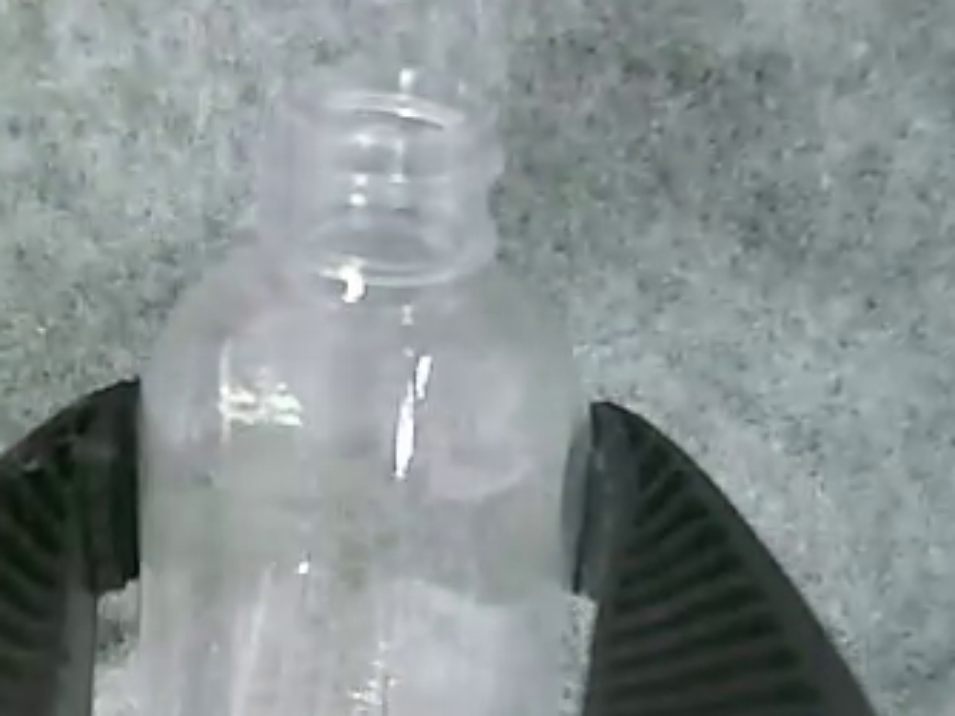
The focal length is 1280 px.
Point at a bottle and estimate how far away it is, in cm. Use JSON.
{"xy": [363, 400], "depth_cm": 13.4}
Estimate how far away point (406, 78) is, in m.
0.176
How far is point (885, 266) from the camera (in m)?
0.180
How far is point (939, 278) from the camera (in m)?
0.180
